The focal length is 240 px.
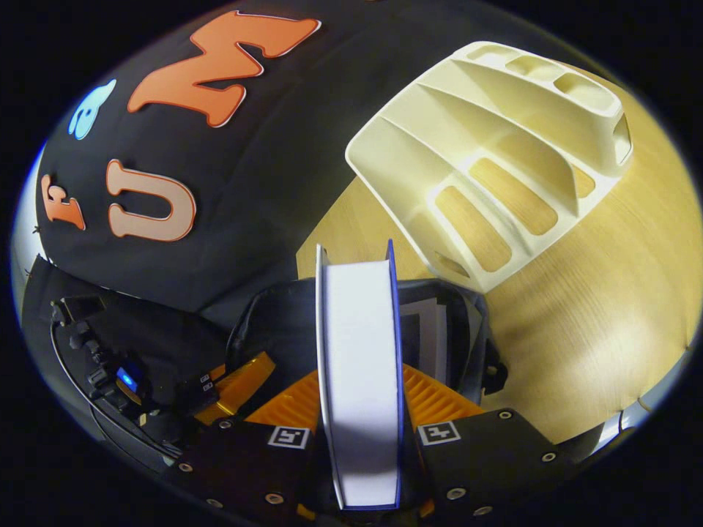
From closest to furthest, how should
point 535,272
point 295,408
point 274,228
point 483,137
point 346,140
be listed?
point 295,408, point 535,272, point 483,137, point 346,140, point 274,228

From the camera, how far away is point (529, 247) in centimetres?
22.2

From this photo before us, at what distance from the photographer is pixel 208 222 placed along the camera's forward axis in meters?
0.55

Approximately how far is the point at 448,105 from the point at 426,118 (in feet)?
0.14

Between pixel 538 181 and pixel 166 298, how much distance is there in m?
1.11

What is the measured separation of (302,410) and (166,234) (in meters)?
0.69

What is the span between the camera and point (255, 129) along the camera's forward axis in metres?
0.39

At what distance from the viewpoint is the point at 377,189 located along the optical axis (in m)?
0.27

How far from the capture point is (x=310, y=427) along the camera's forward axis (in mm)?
73

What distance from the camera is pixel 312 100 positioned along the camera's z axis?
1.227ft

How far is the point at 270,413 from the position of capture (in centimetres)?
8.1

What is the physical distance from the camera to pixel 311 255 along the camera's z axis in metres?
0.70

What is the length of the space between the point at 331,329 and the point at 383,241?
0.36m

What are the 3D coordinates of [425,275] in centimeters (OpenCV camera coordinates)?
(11.5, 2.1, 35.4)

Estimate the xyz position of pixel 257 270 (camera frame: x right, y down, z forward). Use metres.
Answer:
(-0.337, 0.027, 0.791)

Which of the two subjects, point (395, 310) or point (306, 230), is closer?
point (395, 310)

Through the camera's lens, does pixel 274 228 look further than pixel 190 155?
Yes
